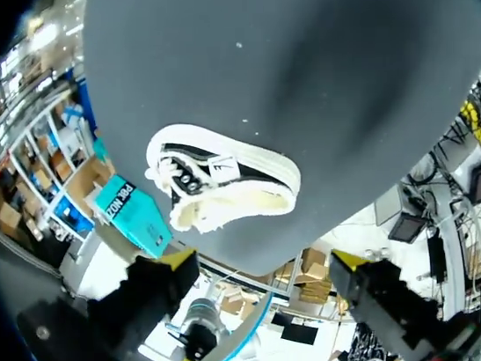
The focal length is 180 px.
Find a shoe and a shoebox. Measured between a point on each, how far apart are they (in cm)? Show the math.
Shoe: pixel (223, 187), depth ≈ 20.6 cm
Shoebox: pixel (135, 216), depth ≈ 48.9 cm
Offset across the image ≈ 37.6 cm
Depth offset = 48.9 − 20.6 = 28.3 cm
Total distance = √(offset across the image² + depth offset²) = √(37.6² + 28.3²) = 47.1 cm
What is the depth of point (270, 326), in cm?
247.0
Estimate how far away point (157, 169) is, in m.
0.263
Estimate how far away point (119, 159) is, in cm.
46.0
